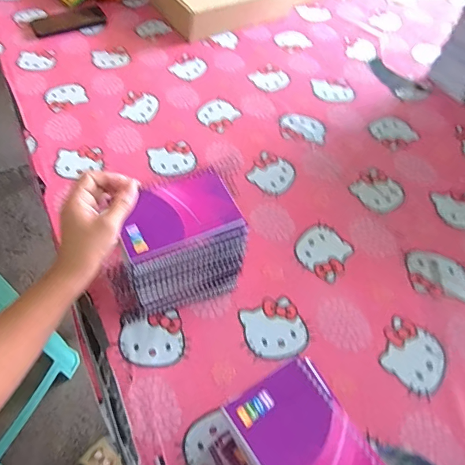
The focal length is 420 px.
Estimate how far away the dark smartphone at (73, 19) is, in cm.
96.4
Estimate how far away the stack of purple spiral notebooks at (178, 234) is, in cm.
50.5
